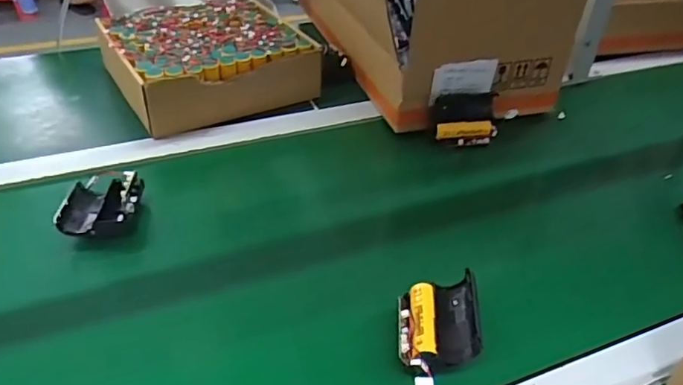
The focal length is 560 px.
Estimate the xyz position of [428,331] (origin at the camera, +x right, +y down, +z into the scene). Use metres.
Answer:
(0.069, 0.109, 0.439)

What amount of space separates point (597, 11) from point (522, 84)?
198mm

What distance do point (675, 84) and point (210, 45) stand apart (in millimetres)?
915

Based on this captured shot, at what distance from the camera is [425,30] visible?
639 millimetres

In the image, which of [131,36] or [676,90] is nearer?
[131,36]

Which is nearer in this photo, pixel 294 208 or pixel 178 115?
pixel 178 115

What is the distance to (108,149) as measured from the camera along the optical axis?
0.66 metres

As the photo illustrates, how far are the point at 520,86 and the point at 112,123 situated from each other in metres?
0.64

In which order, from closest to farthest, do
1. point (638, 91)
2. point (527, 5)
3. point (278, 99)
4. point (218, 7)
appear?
point (527, 5), point (278, 99), point (218, 7), point (638, 91)

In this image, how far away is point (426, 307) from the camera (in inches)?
18.17

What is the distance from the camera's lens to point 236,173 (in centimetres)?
84.6

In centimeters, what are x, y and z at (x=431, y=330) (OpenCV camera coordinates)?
(7.1, 10.9, 44.0)

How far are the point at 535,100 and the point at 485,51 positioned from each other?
0.402 feet

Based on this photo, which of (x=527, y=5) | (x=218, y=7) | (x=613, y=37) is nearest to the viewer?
(x=527, y=5)

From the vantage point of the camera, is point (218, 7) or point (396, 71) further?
point (218, 7)

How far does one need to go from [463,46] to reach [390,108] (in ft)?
0.38

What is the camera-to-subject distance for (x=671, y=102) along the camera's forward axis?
1114 millimetres

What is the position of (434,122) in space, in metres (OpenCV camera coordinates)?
(0.117, -0.088, 0.702)

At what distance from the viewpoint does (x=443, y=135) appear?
0.69m

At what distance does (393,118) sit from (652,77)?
704 mm

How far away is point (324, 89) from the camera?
0.80 metres

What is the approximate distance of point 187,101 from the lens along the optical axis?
673mm

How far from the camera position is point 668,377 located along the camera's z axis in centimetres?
42.8
